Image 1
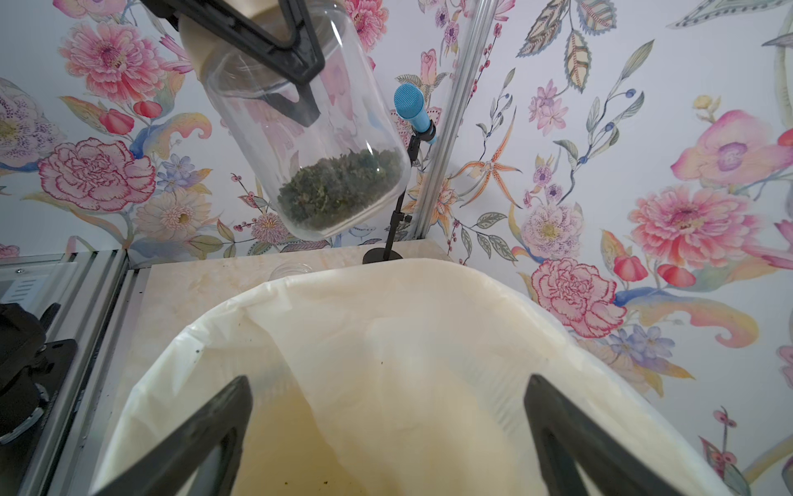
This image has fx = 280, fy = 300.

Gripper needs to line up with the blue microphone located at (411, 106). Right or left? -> right
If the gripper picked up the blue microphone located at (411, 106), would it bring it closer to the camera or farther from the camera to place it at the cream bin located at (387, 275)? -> closer
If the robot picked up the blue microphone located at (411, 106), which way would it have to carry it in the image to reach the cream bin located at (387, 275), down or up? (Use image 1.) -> down
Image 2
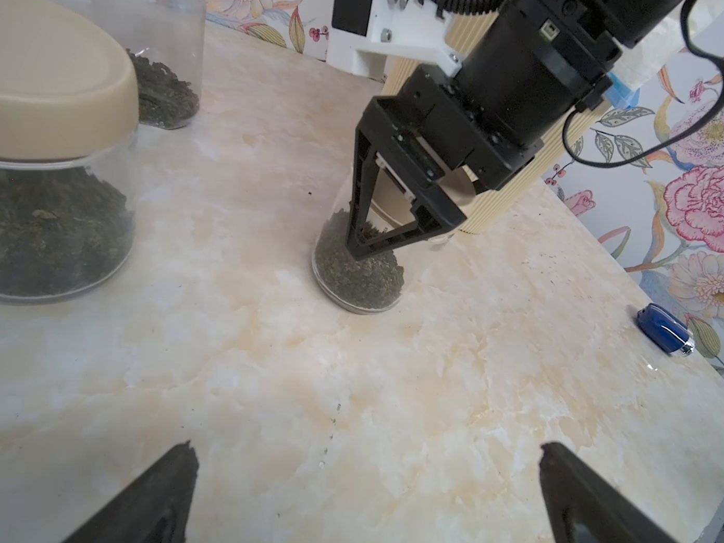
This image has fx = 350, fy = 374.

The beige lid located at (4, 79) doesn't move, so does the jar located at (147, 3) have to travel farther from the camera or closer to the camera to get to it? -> closer
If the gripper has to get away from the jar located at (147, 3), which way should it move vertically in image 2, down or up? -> down
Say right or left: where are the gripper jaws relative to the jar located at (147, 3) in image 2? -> right
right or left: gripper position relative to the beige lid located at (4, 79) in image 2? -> right
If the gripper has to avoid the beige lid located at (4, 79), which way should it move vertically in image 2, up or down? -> down
